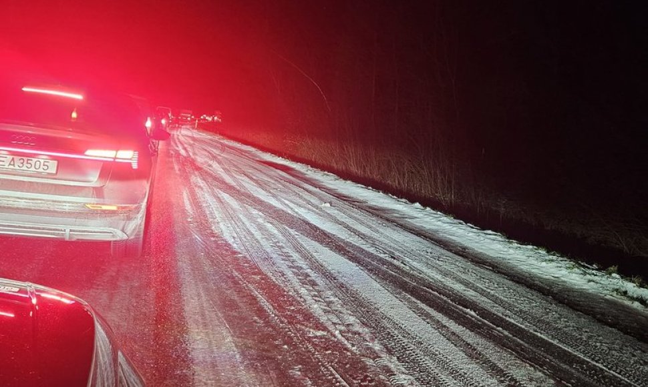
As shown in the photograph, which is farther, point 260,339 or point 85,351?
point 260,339

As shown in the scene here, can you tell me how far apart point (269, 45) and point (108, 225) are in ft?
93.1

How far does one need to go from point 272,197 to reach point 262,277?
5.16 metres

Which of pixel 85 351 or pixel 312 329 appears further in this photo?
pixel 312 329

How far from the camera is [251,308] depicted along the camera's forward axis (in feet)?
14.0

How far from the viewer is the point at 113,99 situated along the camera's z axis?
530cm

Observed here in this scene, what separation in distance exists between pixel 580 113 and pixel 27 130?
1170 centimetres

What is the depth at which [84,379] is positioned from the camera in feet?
5.69

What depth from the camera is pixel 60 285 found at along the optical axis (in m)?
4.40

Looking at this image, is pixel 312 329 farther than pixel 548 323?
No

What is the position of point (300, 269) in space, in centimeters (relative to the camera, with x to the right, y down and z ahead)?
(-26, 86, 552)

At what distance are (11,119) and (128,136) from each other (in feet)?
3.28

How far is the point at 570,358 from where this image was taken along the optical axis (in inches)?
153

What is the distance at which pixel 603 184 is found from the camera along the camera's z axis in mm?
10578

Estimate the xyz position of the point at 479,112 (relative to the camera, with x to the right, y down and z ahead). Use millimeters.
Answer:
(4887, -2554, 15320)

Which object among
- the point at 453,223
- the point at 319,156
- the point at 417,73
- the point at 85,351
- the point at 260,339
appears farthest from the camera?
the point at 319,156

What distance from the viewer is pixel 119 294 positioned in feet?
14.3

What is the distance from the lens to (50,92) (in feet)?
15.7

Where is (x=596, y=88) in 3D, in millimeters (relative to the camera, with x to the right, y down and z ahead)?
(6454, -2489, 11516)

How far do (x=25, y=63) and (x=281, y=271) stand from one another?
3792 mm

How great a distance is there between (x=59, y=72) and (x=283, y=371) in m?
4.37

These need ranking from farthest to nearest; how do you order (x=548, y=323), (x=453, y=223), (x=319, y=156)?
(x=319, y=156)
(x=453, y=223)
(x=548, y=323)

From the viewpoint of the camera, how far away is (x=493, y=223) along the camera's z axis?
10.2 meters
